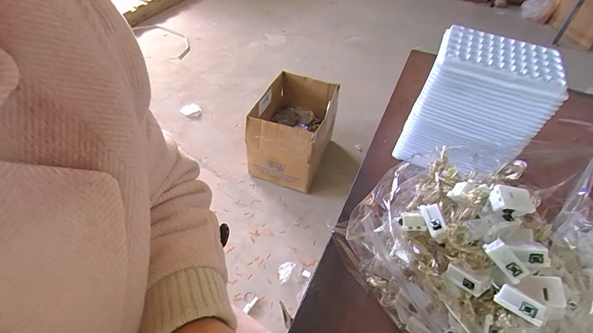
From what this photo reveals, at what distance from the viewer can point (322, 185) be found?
1.394m

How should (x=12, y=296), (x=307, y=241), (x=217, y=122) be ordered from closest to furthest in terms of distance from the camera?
1. (x=12, y=296)
2. (x=307, y=241)
3. (x=217, y=122)

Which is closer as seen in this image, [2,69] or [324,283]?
[2,69]

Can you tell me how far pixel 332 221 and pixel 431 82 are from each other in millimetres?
905

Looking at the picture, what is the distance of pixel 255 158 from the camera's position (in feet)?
4.127

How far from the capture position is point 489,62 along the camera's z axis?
13.32 inches

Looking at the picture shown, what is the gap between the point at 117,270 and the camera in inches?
8.34

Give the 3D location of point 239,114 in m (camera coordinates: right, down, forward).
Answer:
(-0.294, -0.271, 1.634)

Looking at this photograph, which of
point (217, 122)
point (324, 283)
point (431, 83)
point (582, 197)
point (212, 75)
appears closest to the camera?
point (582, 197)

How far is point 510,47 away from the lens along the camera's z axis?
365 millimetres

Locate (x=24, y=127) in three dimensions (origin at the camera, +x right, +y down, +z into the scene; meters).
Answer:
(-0.157, -0.023, 0.181)

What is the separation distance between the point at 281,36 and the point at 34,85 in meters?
2.221

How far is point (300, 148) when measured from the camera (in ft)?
3.775

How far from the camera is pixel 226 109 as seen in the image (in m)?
1.673

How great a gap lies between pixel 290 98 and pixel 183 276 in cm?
133.1

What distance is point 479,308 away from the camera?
9.27 inches

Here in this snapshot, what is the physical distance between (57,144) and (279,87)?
124.1 cm

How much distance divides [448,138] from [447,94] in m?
0.061

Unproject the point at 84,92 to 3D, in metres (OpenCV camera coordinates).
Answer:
(-0.132, -0.046, 0.196)

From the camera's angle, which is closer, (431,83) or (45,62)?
(45,62)

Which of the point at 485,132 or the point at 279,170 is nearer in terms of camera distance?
the point at 485,132

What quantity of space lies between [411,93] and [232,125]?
1.141 metres

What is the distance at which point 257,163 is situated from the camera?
1265mm
